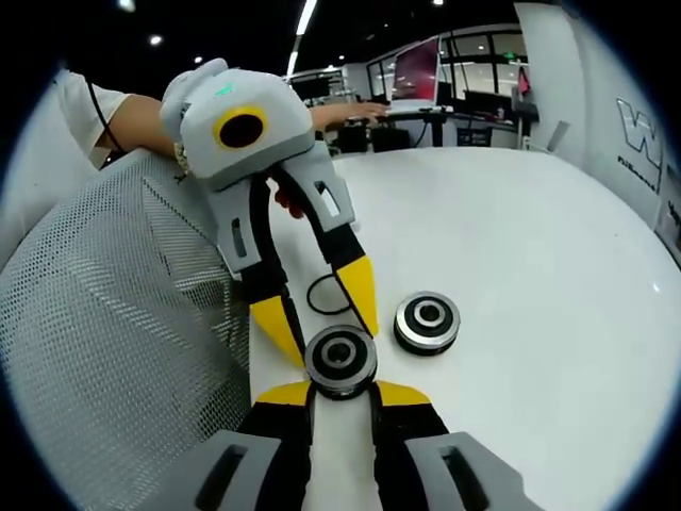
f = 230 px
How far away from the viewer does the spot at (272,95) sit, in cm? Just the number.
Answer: 7.7
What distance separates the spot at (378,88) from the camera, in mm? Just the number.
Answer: 3723
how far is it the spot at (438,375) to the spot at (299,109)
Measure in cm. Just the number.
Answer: 17.0
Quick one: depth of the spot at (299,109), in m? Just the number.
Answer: 0.094
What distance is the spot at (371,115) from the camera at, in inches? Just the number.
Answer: 17.5
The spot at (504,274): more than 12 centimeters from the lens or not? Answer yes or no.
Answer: yes
